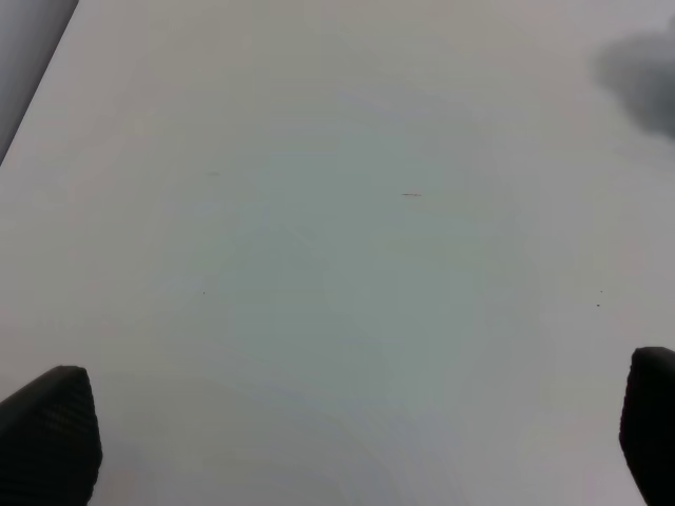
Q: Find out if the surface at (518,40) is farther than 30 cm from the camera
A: Yes
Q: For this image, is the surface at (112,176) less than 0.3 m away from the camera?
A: No
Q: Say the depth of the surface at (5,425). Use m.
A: 0.093 m.
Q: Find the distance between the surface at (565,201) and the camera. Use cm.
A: About 44.5 cm.
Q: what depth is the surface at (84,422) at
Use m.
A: It's about 0.115 m away.
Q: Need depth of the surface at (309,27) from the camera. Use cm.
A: It's about 52.7 cm away.
